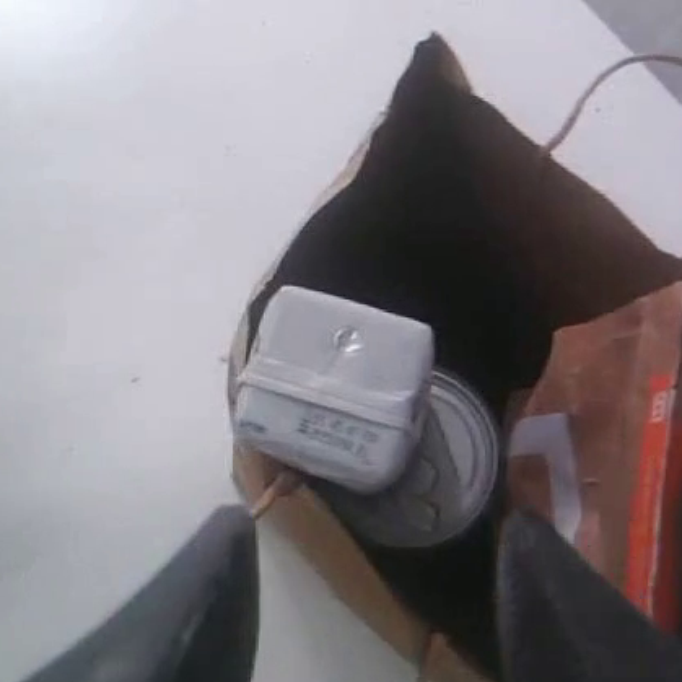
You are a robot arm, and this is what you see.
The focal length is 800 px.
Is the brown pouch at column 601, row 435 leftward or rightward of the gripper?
Right

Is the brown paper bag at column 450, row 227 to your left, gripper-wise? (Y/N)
N

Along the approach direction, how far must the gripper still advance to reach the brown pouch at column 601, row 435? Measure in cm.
13.0 centimetres

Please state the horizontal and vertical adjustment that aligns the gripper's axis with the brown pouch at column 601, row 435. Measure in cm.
7.4 centimetres right, then 4.2 centimetres down

